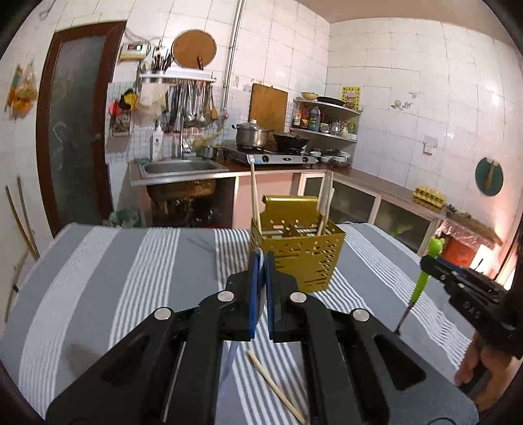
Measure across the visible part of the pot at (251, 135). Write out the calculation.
Physical span ≈ 23.7 cm
Edges: (235, 139), (267, 130)
Span in pixels = √((267 − 235)² + (139 − 130)²) = 33 px
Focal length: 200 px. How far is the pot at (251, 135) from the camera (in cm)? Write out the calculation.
Depth = focal length × physical span ÷ span in pixels = 200 × 23.7 ÷ 33 = 143.6 cm
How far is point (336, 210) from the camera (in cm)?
172.2
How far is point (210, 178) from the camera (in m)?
1.073
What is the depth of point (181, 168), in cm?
110.0
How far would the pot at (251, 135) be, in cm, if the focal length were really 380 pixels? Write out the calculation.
Depth = focal length × physical span ÷ span in pixels = 380 × 23.7 ÷ 33 = 272.9 cm
